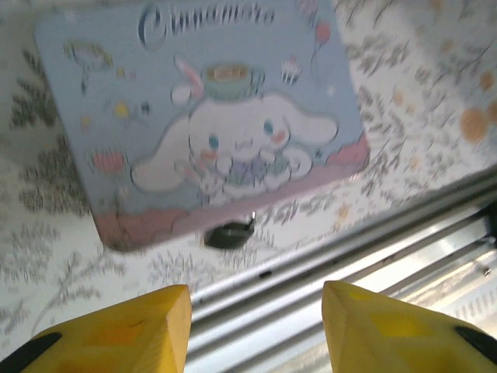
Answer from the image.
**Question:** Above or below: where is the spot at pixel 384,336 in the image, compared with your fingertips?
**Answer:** Below

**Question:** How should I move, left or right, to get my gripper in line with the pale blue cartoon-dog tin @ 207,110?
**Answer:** Left

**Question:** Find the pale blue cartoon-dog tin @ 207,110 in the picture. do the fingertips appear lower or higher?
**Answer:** Lower

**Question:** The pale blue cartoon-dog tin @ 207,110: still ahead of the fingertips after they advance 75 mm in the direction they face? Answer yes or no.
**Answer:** Yes

